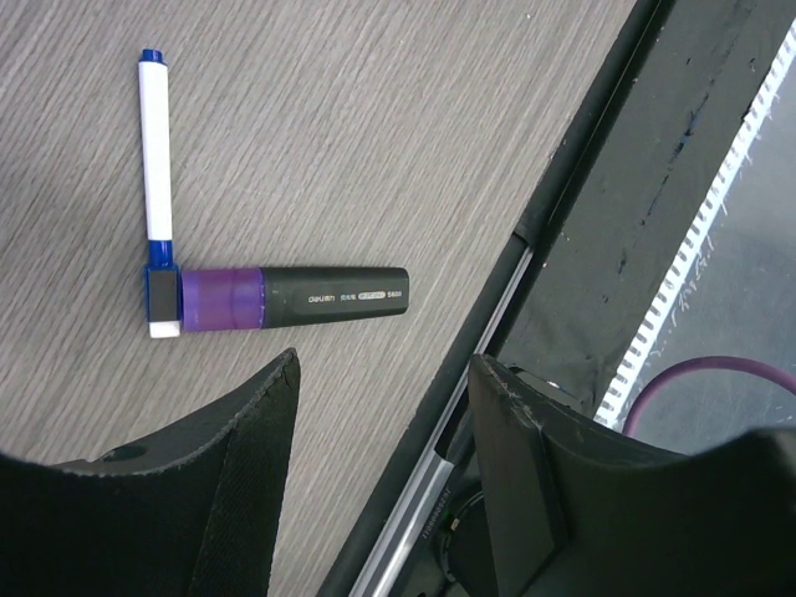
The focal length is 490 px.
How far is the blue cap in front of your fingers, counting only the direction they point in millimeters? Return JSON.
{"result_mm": 106}

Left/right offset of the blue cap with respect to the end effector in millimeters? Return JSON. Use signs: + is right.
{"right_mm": -89}

